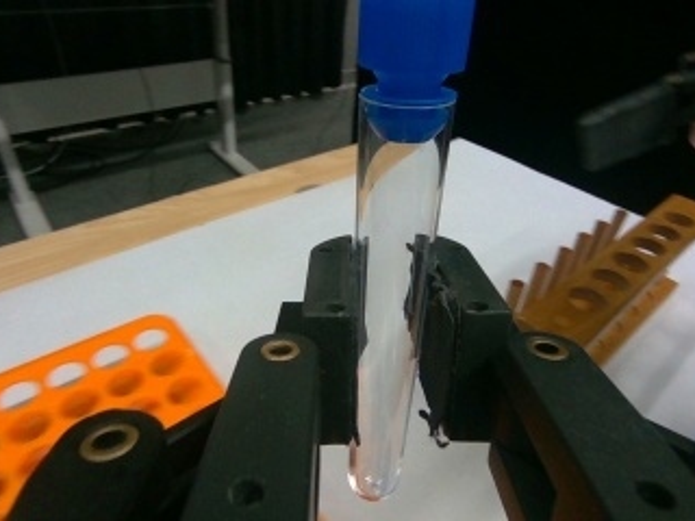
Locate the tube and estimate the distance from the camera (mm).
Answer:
(400, 294), 77 mm

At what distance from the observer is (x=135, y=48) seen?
1858mm

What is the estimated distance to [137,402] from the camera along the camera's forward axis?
23.4 cm

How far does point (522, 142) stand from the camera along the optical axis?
1.15 metres

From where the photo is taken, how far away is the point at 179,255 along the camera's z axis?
0.41 metres

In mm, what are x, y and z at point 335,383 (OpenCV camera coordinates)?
(-2, 21, 81)

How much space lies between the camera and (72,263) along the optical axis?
0.41 metres

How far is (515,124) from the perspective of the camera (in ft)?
3.79

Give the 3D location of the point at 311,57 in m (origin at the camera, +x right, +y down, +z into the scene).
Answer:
(-0.192, -1.085, 2.514)

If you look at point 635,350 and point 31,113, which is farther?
point 31,113

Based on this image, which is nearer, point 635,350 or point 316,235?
point 635,350

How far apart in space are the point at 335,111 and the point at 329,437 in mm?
2543

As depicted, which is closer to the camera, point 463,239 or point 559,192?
point 463,239

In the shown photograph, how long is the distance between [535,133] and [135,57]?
158.3 centimetres

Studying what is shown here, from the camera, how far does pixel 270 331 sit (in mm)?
346

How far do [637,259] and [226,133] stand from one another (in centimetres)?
174.7

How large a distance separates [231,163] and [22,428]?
175.4cm

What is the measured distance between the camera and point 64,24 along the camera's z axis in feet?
5.37
